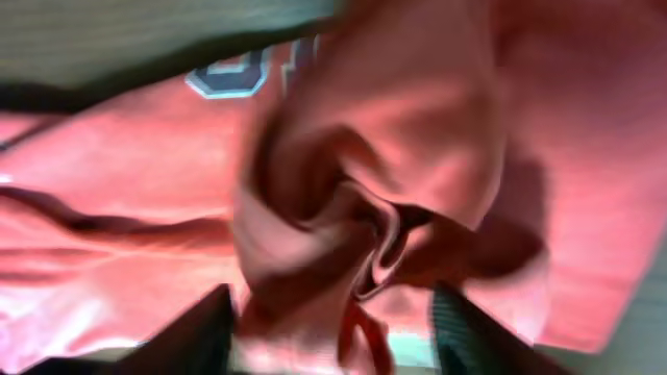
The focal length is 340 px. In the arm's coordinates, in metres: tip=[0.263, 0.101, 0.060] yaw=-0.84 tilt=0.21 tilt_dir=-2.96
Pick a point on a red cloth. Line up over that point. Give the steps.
Red cloth: at (462, 139)
Where the gripper would land: (339, 243)
Offset right in the picture ≈ 0.037 m
Offset up in the picture ≈ 0.032 m
Picture right, in the arm's axes = (cos(yaw), sin(yaw)) = (cos(-0.84), sin(-0.84)) = (0.667, -0.745)
Picture up, in the arm's axes = (-sin(yaw), cos(yaw)) = (0.745, 0.667)
Move = offset right × picture right + offset up × picture up = 0.037 × (0.667, -0.745) + 0.032 × (0.745, 0.667) = (0.049, -0.006) m
Target = tip + move = (0.263, 0.101) + (0.049, -0.006) = (0.312, 0.095) m
Length of the move = √(0.049² + (-0.006)²) = 0.049 m
Lined up to begin with (within 0.02 m)? 0.049 ≥ 0.02, so no
